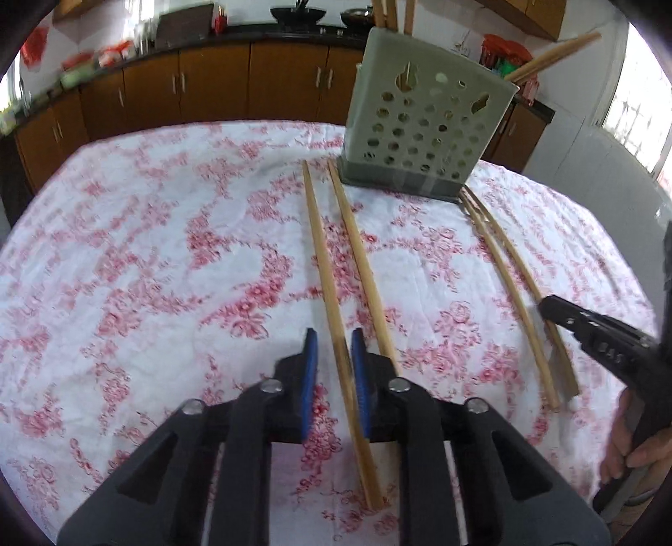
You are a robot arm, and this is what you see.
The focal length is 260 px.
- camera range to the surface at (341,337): 130 millimeters.
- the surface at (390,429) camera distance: 67 millimeters.
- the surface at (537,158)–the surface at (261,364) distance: 2065 millimeters.
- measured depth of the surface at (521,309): 162 millimeters.
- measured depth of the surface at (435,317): 148 millimeters.
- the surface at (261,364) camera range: 116 millimeters.
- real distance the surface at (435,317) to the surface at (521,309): 84 millimeters.
